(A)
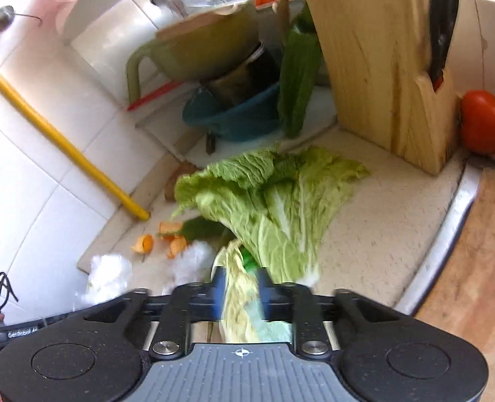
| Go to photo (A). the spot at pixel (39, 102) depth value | 29 centimeters |
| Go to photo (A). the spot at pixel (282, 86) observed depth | 28 centimeters |
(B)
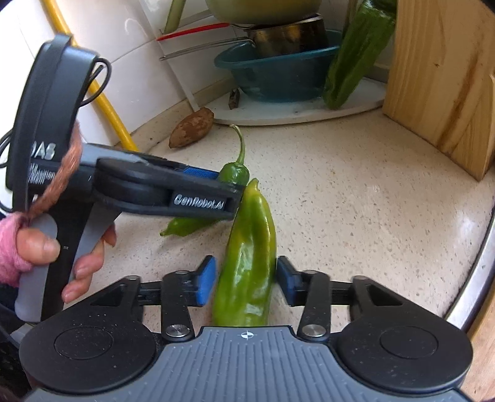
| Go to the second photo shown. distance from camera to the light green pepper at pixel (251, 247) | 13 centimeters |
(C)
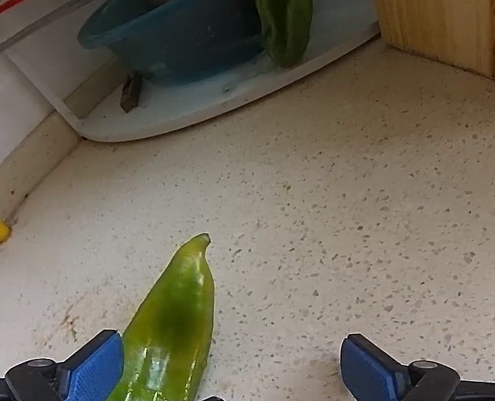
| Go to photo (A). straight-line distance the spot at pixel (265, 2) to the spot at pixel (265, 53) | 9 centimeters |
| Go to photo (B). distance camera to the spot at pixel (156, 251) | 21 centimeters |
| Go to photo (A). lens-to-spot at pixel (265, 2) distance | 29 centimeters |
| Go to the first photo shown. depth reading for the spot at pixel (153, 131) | 43 centimeters |
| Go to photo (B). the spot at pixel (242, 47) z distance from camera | 32 centimeters |
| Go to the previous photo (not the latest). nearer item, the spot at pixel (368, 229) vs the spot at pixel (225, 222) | The spot at pixel (368, 229) |
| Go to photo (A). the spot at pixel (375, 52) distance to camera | 17 centimeters |
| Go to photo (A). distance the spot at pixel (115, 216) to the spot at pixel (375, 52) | 49 centimeters |
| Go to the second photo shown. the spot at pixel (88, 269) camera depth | 11 centimeters |
